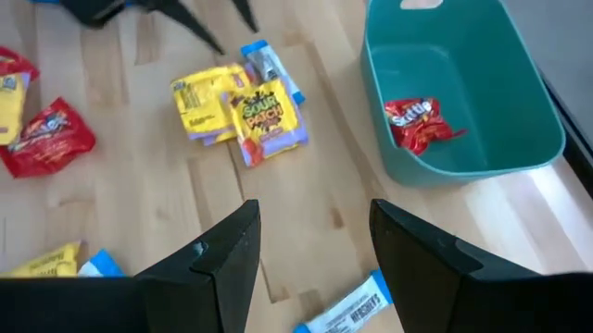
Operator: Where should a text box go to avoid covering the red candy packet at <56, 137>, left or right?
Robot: right
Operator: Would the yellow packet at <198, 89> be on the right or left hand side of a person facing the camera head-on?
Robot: right
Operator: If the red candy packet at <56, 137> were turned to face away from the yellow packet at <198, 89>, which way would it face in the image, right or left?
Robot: left
